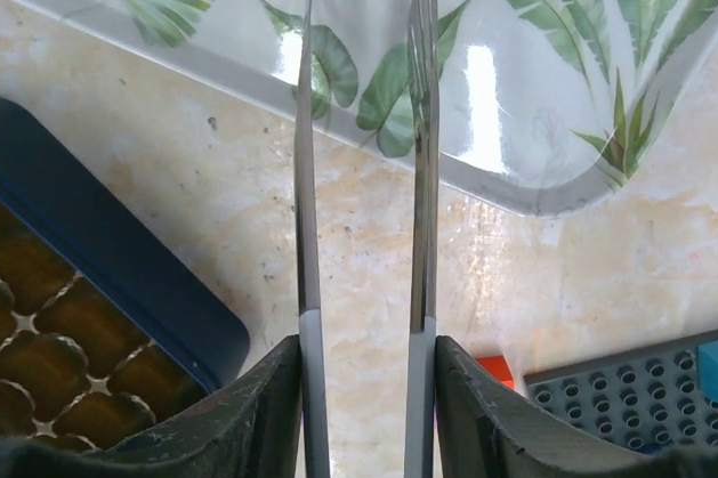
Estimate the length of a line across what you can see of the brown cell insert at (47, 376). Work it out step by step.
Actual span ≈ 3.9 cm
Opposite edges: (8, 346), (73, 397)
Span in pixels = √((73 - 8)² + (397 - 346)²) = 83 px
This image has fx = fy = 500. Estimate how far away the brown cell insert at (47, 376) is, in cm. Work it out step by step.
Depth = focal length · actual span / span in pixels = 500 · 3.9 / 83 = 23.5 cm
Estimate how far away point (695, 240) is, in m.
0.261
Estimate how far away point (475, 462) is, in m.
0.083
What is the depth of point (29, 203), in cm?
19.7
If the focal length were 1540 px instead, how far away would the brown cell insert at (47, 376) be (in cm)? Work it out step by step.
Depth = focal length · actual span / span in pixels = 1540 · 3.9 / 83 = 72.4 cm
